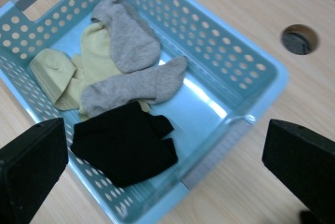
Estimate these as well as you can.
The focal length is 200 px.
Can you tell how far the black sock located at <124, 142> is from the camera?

225 mm

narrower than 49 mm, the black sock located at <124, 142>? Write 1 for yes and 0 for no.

0

